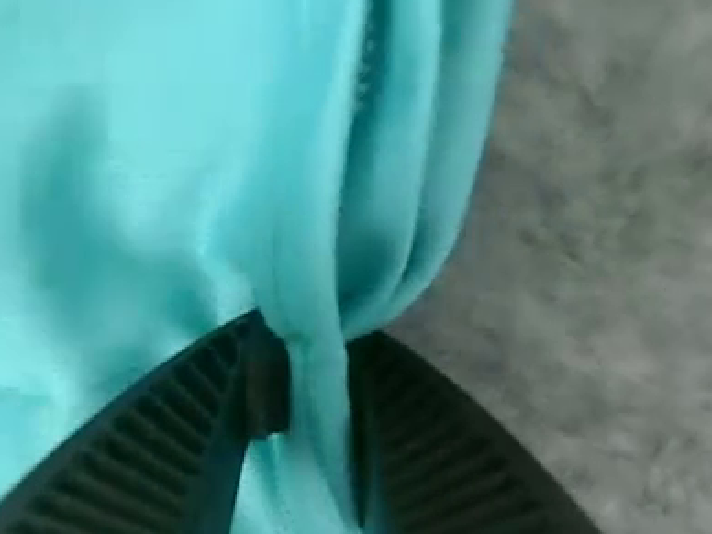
distance from camera to the teal shirt at (33, 35)? Round it.
approximately 12 centimetres
Identify whichever of the surface at (323, 327) and the surface at (167, 474) lies farther from the camera.
the surface at (323, 327)
What's the camera's distance to the surface at (133, 250)? Round it.
approximately 13 centimetres
Work out how far the surface at (303, 301) is from the camera's viewpoint. Round it.
approximately 12 centimetres
What depth does the camera see the surface at (164, 30) at? Round it.
approximately 12 centimetres
Determine the distance from the surface at (307, 127) to the teal shirt at (33, 35). Round it.
approximately 4 centimetres
Please give distance of the surface at (303, 301) from the surface at (167, 474). Round it.
approximately 4 centimetres
